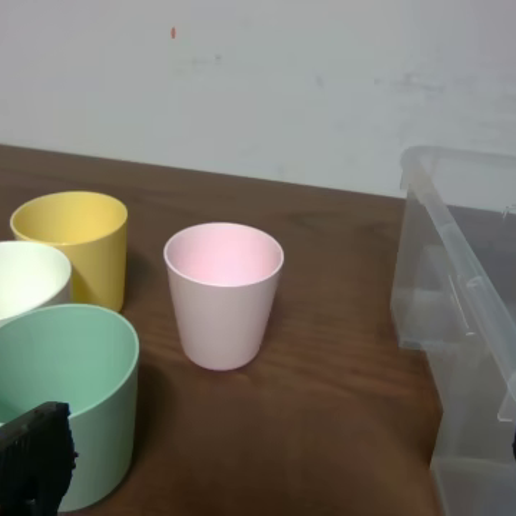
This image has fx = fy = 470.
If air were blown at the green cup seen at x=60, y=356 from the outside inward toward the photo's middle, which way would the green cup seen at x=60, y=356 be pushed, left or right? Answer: right
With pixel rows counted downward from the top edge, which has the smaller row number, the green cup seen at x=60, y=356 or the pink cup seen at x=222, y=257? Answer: the pink cup
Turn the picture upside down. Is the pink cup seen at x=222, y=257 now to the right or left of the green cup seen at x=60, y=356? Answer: left
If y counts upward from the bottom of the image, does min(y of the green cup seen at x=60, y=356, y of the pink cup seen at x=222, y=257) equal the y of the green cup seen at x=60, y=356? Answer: yes
